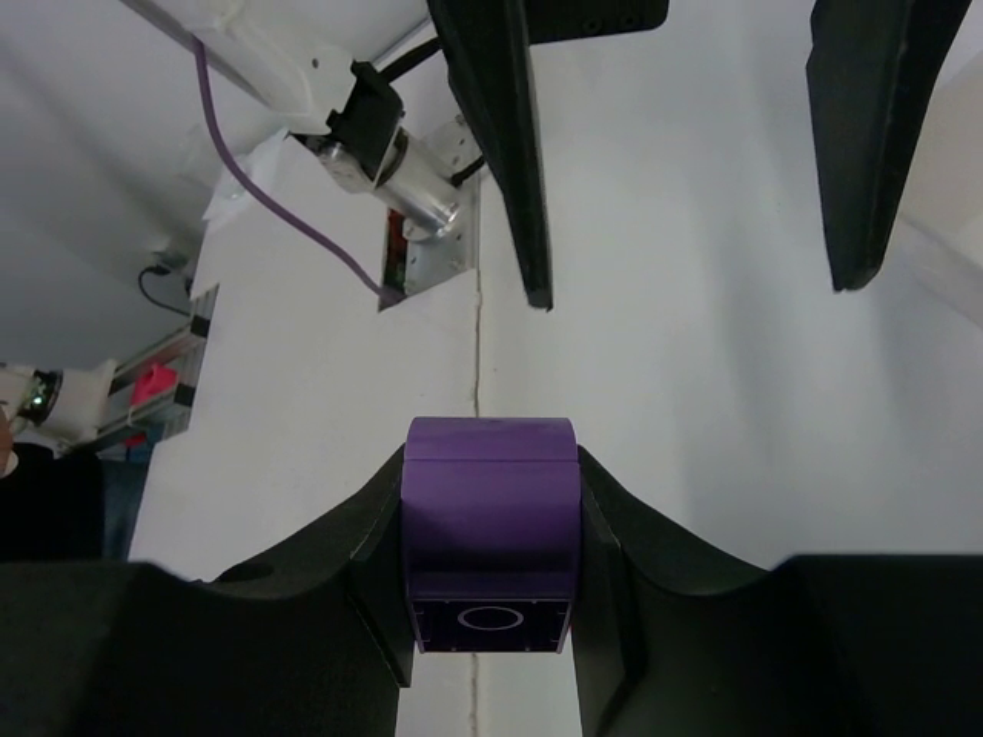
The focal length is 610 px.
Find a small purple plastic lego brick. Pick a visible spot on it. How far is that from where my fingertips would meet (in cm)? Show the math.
Where the fingertips would meet: at (491, 463), depth ≈ 14.9 cm
Small purple plastic lego brick: at (489, 484), depth ≈ 10.7 cm
Ahead = object depth - fingertip depth = 10.7 - 14.9 = -4.2 cm
Right of the fingertips ≈ 0.0 cm
Down from the fingertips ≈ -0.2 cm
Total distance = sqrt(ahead^2 + right^2 + down^2) = sqrt((-4.2)^2 + 0.0^2 + (-0.2)^2) = 4.2 cm
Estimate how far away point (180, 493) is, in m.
0.763
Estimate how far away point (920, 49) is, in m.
0.110
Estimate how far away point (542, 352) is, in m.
0.466
